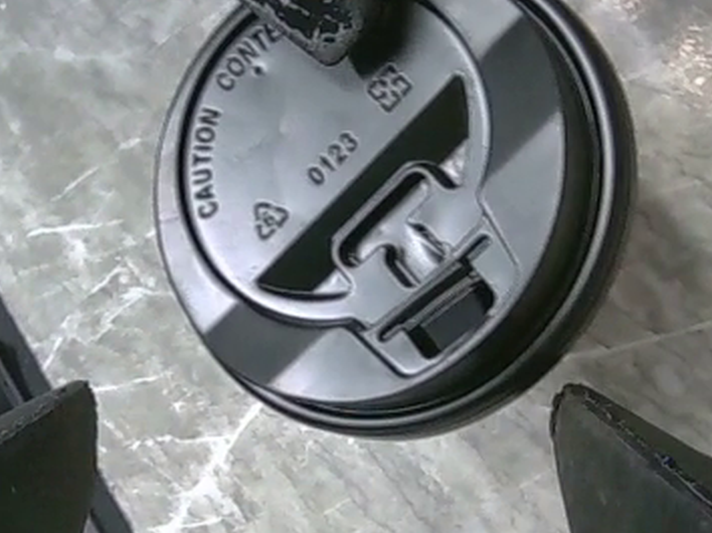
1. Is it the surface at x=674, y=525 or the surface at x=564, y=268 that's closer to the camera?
The surface at x=674, y=525
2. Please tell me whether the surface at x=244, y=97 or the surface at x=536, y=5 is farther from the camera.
The surface at x=244, y=97
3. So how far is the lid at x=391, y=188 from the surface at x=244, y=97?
Roughly 3.6 cm
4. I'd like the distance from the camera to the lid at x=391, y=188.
Roughly 13.1 cm
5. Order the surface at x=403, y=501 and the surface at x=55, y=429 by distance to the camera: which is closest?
The surface at x=55, y=429
